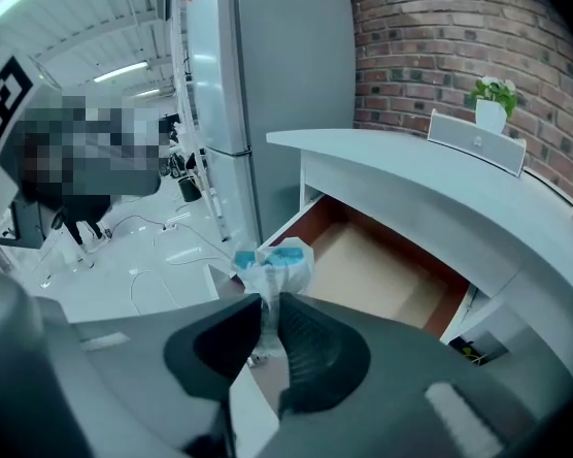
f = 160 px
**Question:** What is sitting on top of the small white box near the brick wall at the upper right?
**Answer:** It is a potted plant with green leaves and pale flowers.

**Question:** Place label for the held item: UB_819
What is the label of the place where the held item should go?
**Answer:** The held item should go to the place labelled UB_819.

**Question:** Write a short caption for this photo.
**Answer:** Robot gripper holding an item by an open drawer

**Question:** distance from camera to the point at <183, 182>?
**Answer:** 151.9 cm

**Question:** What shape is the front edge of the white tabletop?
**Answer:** Curved

